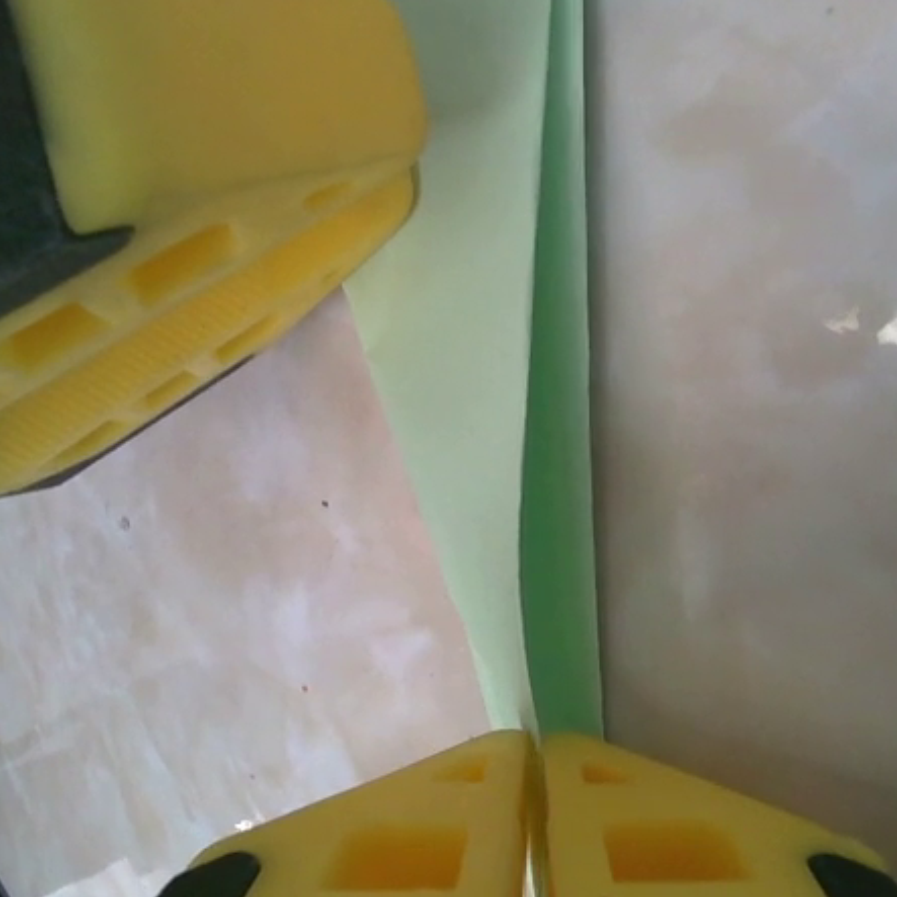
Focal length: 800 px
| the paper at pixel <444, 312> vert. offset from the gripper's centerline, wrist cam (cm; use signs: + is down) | -4.6 |
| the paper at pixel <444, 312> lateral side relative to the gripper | left |
